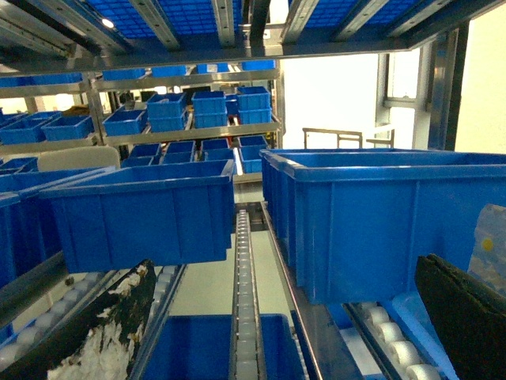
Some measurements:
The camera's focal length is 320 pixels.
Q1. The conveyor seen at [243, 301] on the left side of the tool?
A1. yes

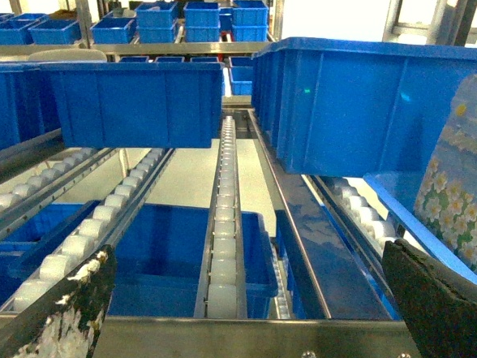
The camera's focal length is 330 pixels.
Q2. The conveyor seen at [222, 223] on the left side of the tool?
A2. yes

